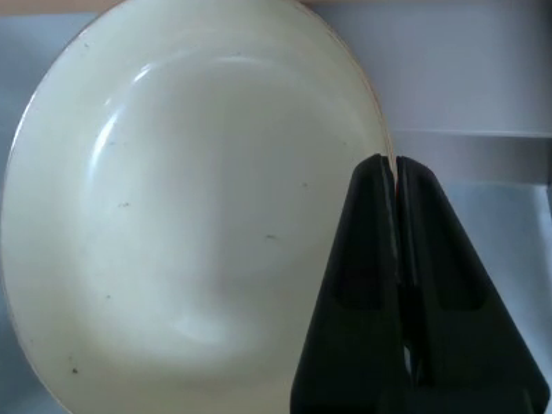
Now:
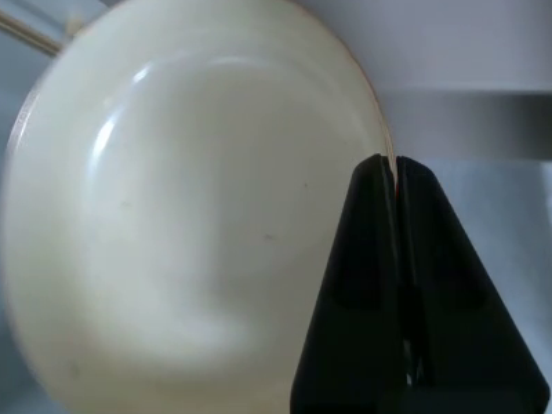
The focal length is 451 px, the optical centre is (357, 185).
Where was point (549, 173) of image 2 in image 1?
[538, 194]
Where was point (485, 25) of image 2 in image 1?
[481, 85]
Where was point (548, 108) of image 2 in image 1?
[535, 139]
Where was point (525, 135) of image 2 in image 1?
[516, 162]
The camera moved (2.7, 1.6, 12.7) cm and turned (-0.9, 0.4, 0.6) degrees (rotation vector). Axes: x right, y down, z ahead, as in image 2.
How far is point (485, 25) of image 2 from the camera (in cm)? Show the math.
Same point in image 1: (481, 85)
Lens distortion: small
With the camera's turn undone = (481, 85) rotated by (0.9, -0.4, -0.6) degrees = (477, 76)
Parallax in y = 76 - 25 = 51 px
Pixels from centre = 76 - 185 = -109 px
Depth = (focal length × move down - pixels from centre × move ahead) / parallax = (451 × 1.6 - (-109) × 12.7) / 51 = (721.6 - (-1384.3)) / 51 = 2105.9 / 51 = 41.3 cm
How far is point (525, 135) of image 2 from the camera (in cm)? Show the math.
Same point in image 1: (516, 162)
Lens distortion: small
With the camera's turn undone = (516, 162) rotated by (0.9, -0.4, -0.6) degrees = (512, 153)
Parallax in y = 153 - 135 = 18 px
Pixels from centre = 153 - 185 = -32 px
Depth = (focal length × move down - pixels from centre × move ahead) / parallax = (451 × 1.6 - (-32) × 12.7) / 18 = (721.6 - (-406.4)) / 18 = 1128 / 18 = 62.7 cm
